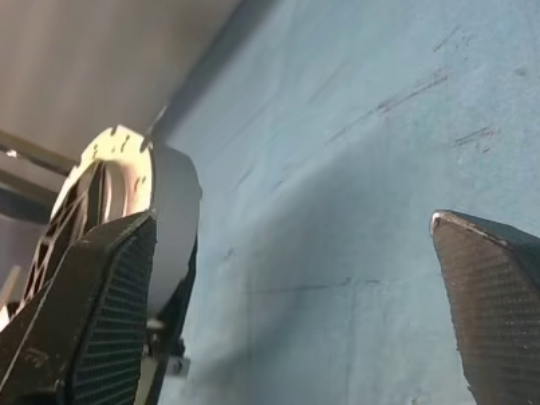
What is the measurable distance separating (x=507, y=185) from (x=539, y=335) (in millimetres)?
114

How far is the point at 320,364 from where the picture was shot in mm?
225

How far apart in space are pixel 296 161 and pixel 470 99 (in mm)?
136

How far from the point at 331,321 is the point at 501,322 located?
15.0cm

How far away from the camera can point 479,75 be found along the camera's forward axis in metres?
0.211

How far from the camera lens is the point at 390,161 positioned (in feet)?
0.788

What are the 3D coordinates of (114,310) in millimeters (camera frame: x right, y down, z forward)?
(-22, 16, 76)

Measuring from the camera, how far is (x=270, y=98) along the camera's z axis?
0.428 m

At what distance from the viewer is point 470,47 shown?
0.222 m

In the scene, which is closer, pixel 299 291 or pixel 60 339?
pixel 60 339

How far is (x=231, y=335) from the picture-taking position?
1.007ft

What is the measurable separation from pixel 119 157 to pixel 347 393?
13.3cm

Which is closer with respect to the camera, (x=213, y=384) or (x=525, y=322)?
(x=525, y=322)

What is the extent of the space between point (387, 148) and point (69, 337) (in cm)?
20.3

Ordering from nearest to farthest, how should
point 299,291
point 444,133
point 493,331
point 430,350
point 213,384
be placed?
1. point 493,331
2. point 430,350
3. point 444,133
4. point 299,291
5. point 213,384

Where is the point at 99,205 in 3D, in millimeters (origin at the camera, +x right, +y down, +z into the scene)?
(-69, 1, 211)

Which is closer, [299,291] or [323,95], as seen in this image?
[299,291]

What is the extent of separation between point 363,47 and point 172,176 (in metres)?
0.159

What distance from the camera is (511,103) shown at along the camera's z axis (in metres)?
0.190

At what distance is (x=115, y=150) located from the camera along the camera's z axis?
0.757ft

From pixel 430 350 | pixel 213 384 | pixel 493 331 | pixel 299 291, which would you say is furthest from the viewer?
pixel 213 384

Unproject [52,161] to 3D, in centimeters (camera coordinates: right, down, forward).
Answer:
(-41.5, -7.8, 98.4)

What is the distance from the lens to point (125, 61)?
818 mm
